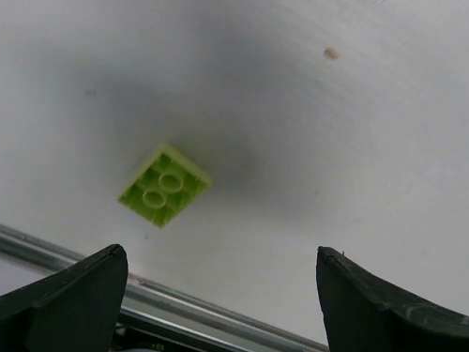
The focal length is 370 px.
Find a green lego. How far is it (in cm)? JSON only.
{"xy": [168, 181], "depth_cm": 19.8}
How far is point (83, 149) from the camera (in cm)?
21.3
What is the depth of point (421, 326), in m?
0.069
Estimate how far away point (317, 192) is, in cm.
21.8
